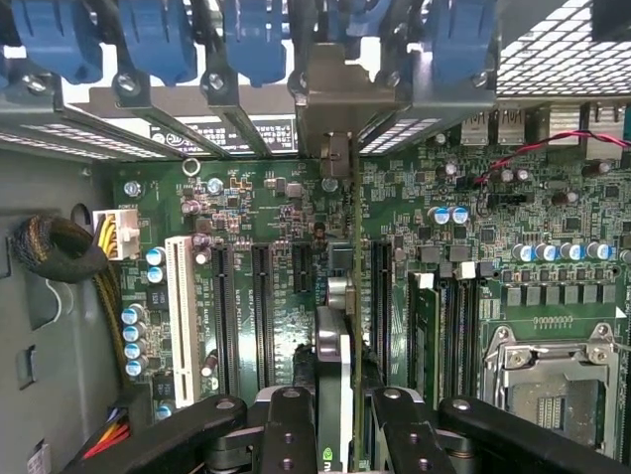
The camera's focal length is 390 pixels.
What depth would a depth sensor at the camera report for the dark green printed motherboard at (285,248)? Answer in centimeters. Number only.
20.3
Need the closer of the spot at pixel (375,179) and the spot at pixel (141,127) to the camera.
spot at pixel (141,127)
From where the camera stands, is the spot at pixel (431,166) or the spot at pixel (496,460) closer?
spot at pixel (496,460)
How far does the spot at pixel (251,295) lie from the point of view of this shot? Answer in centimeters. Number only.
20.4
